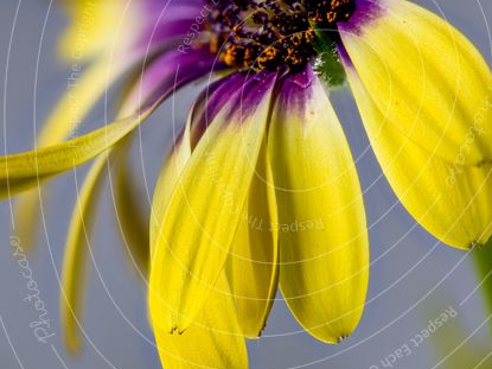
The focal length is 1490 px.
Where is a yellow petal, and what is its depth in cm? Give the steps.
Location: (317, 212)
Edges: (300, 77), (333, 341)
Apparent size = √((333 − 300)² + (341 − 77)²) = 266 px
Actual size ≈ 1.9 cm
Depth = focal length × actual size ÷ apparent size = 1490 × 1.9 ÷ 266 = 10.6 cm
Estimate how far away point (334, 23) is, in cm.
10.6
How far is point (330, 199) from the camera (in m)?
0.106
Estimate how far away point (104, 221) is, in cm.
11.3
